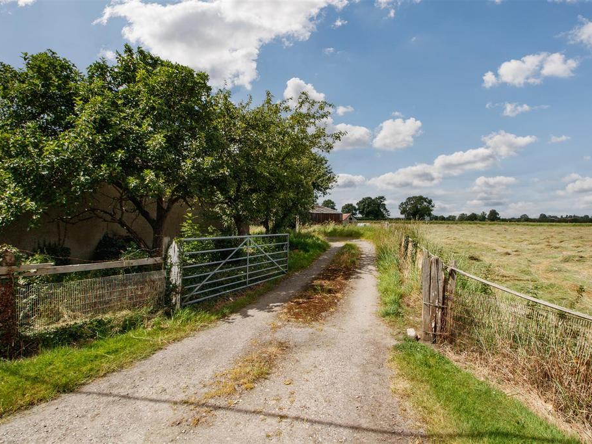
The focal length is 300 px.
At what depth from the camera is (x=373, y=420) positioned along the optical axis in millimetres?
3273

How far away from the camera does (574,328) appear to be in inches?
138

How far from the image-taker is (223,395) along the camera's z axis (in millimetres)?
3708

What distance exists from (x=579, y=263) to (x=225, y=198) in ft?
45.4

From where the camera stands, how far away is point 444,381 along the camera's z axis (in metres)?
3.94

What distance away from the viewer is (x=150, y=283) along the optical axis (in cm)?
610

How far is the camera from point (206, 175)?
27.2ft

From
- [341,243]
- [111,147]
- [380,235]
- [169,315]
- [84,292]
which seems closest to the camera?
[84,292]

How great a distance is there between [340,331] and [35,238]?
402 inches

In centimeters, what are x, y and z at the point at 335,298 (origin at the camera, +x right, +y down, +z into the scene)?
(112, 214, 828)

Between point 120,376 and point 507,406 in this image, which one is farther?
point 120,376

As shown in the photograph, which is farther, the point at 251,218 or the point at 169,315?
the point at 251,218

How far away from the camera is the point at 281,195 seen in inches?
440

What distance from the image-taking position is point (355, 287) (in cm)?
953

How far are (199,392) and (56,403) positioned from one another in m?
1.57

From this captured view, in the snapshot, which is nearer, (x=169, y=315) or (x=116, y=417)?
(x=116, y=417)

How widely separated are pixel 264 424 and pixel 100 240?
11.5m

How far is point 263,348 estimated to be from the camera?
505cm

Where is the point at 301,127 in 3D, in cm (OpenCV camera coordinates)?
(31, -465, 1466)

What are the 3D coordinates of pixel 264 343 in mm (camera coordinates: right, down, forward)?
(-538, 2134, 5271)

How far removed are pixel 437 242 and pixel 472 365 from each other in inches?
291

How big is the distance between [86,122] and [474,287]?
9.42 m

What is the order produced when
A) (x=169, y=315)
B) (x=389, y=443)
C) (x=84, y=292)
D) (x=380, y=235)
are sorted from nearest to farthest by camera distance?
(x=389, y=443), (x=84, y=292), (x=169, y=315), (x=380, y=235)
